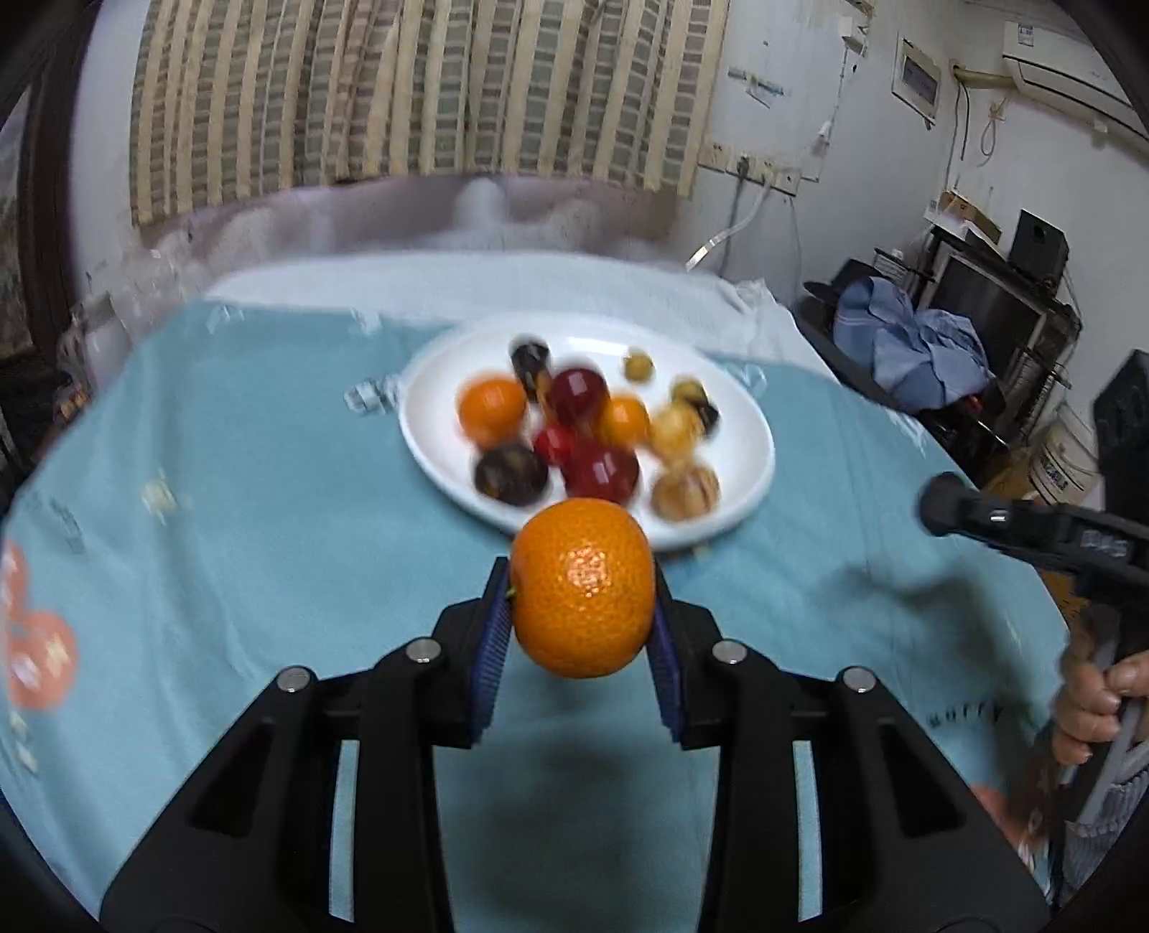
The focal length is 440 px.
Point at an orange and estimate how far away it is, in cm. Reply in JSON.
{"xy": [580, 558], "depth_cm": 10.1}
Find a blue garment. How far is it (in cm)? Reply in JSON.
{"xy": [927, 357], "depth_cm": 81.2}
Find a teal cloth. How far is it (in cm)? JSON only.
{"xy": [305, 542], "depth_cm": 20.7}
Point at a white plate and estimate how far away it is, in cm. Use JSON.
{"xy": [740, 451], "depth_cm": 29.8}
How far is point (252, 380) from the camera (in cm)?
30.6
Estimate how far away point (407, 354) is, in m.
0.357
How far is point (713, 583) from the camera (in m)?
0.232
